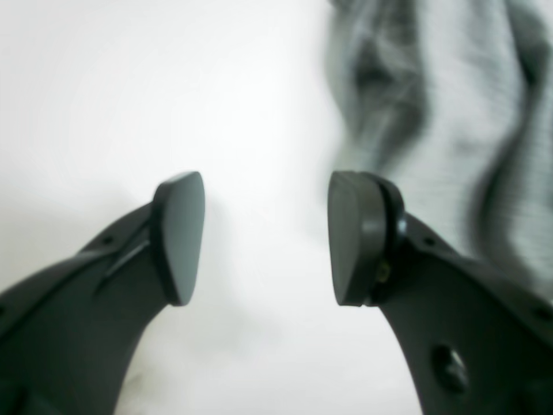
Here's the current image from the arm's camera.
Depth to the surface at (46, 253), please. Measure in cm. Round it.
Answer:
19 centimetres.
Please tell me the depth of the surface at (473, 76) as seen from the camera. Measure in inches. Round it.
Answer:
7 inches.
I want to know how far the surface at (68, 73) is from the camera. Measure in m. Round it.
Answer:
0.24 metres.
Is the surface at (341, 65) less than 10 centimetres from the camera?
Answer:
No.
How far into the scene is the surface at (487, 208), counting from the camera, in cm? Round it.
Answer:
20 centimetres.
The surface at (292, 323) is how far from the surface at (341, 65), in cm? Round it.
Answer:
18 centimetres.
